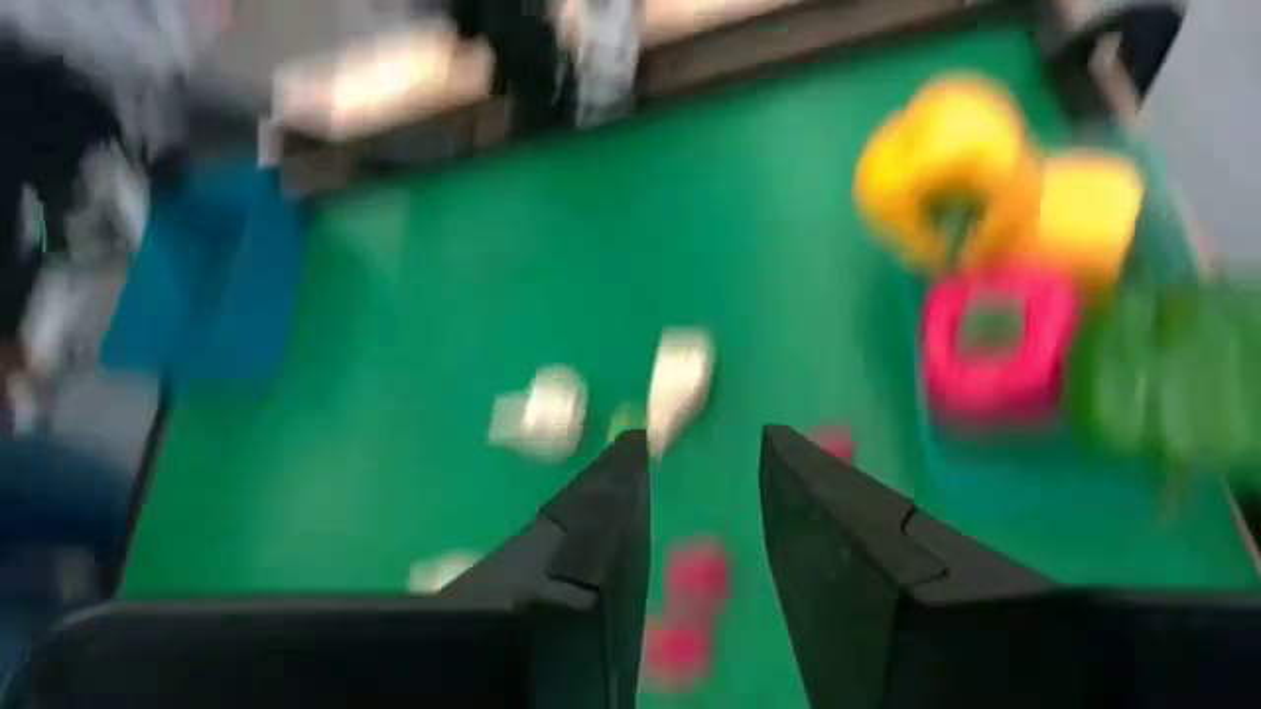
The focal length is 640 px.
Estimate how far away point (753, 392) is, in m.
0.407
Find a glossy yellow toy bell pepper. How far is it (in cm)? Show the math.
Location: (948, 154)
Edge pixels: (896, 114), (1010, 234)
Apparent size = sqrt((1010 - 896)^2 + (234 - 114)^2) = 166 px
Physical size: about 7.9 cm
Depth = focal length * physical size / apparent size = 640 * 7.9 / 166 = 30.5 cm
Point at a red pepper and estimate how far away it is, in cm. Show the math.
Location: (999, 314)
Edge pixels: (1000, 268), (1000, 422)
Apparent size = 422 - 268 = 154 px
Physical size: about 7.2 cm
Depth = focal length * physical size / apparent size = 640 * 7.2 / 154 = 29.9 cm
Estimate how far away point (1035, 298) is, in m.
0.292
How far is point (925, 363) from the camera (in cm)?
31.4
